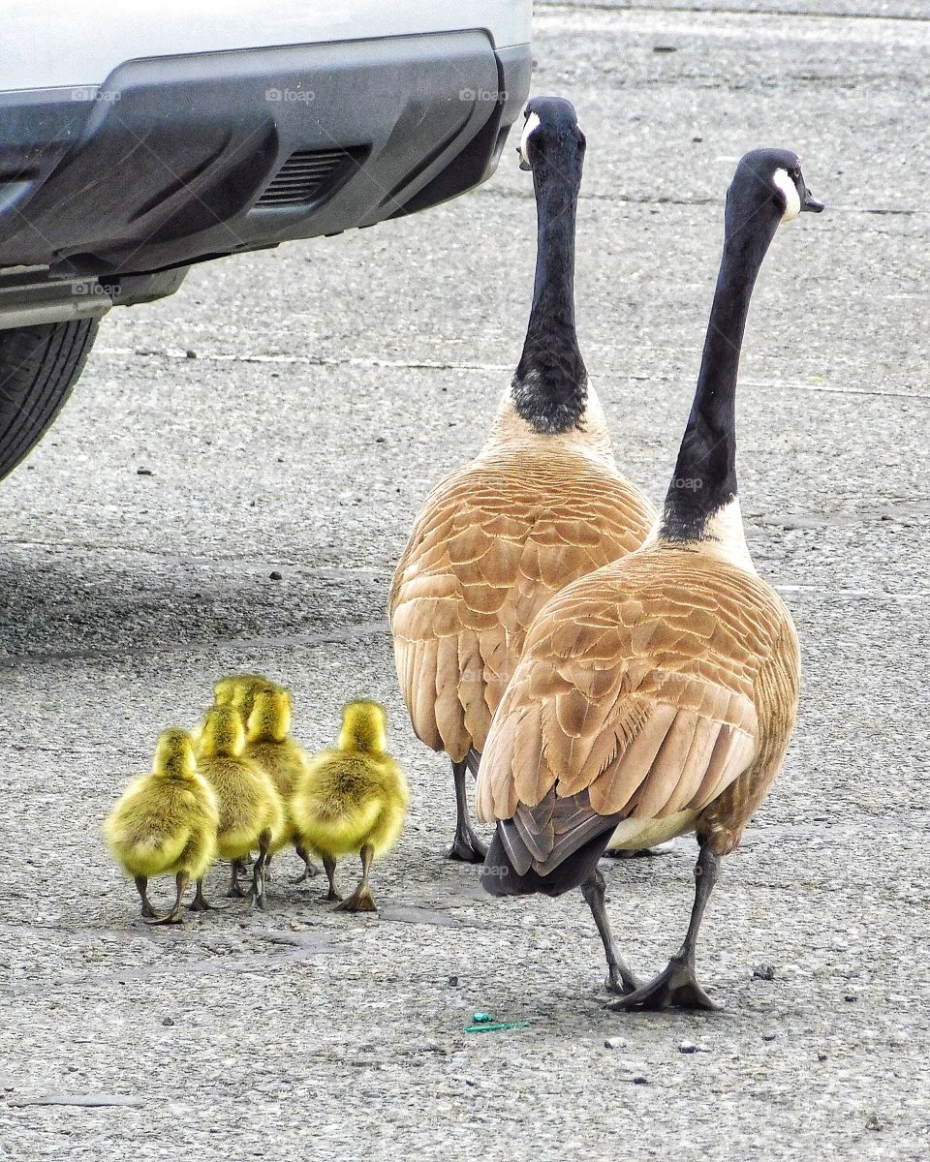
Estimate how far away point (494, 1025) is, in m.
6.754
